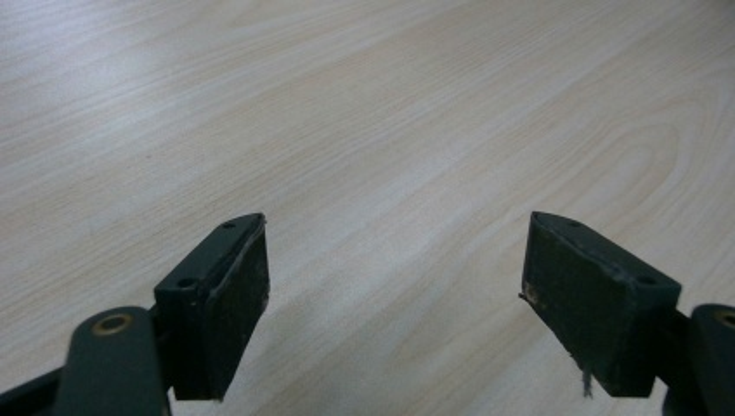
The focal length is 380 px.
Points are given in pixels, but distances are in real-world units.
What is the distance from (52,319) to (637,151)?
0.774ft

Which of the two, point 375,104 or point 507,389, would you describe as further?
point 375,104

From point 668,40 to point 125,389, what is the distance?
0.301 meters

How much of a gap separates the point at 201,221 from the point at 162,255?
17 millimetres

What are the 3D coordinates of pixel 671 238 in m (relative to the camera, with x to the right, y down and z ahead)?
(0.121, 0.012, 0.149)

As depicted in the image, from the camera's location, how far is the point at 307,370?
0.113 meters

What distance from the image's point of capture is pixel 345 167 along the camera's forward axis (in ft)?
0.504

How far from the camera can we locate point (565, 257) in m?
0.081

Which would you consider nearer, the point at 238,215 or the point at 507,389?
the point at 507,389

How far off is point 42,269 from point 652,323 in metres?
0.165

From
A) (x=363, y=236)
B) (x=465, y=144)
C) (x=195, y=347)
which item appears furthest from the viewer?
(x=465, y=144)

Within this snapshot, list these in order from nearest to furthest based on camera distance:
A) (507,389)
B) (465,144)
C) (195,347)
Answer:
1. (195,347)
2. (507,389)
3. (465,144)

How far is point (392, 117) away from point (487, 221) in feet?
0.207

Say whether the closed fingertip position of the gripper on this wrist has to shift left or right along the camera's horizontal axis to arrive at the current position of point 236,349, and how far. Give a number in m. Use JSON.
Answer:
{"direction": "left", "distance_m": 0.036}

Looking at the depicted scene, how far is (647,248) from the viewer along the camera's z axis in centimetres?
14.5

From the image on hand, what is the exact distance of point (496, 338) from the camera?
12.2cm

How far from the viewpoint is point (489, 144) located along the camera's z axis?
167mm

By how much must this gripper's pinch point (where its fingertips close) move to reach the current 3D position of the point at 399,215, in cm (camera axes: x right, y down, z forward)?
(0.3, -0.5, 3.0)

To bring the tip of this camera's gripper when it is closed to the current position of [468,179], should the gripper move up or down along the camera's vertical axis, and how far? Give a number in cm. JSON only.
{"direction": "up", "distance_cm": 1.9}

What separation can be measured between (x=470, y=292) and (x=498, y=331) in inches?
0.60

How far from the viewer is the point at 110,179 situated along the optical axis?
0.141 metres

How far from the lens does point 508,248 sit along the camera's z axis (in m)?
0.140

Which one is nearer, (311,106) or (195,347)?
(195,347)

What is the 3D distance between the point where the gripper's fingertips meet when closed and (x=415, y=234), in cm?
2.7

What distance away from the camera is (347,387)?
0.364 feet

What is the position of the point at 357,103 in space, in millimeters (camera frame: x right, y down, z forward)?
(-5, -48, 173)

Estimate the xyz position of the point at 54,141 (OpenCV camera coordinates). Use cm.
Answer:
(-12.4, -2.7, 14.8)
